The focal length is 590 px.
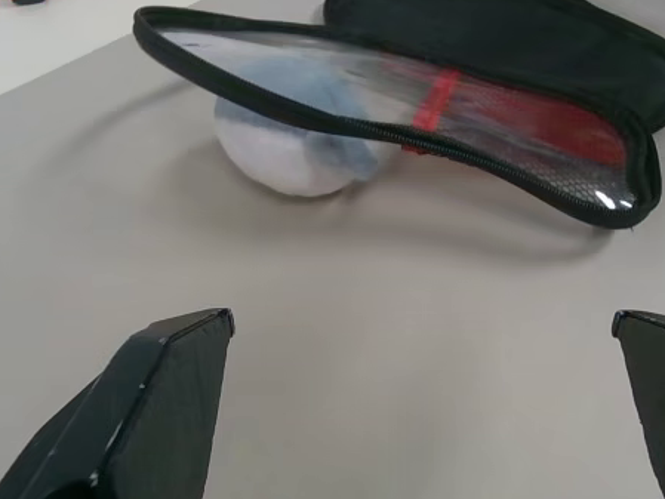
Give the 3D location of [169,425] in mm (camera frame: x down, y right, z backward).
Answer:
(22, -20, -72)

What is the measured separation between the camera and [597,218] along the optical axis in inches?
9.07

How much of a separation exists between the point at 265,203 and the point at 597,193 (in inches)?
5.60

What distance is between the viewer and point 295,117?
223 mm

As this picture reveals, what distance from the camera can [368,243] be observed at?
247 mm

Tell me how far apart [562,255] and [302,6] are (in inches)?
10.09

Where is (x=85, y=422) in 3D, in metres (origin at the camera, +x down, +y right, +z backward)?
(0.019, -0.027, -0.064)

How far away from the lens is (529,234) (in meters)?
0.25

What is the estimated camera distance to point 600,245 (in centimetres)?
24.6

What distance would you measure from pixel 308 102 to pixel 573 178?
11.5 cm

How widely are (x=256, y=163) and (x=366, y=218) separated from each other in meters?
0.05

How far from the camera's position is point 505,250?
0.24 metres

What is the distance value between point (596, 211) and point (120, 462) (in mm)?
215

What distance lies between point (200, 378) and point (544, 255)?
191 mm

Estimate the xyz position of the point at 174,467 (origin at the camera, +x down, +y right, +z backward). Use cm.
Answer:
(2.8, -2.0, -7.4)

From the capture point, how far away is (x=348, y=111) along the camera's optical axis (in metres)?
0.24

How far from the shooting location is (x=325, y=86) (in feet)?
0.81

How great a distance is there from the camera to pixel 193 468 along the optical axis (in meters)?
0.08
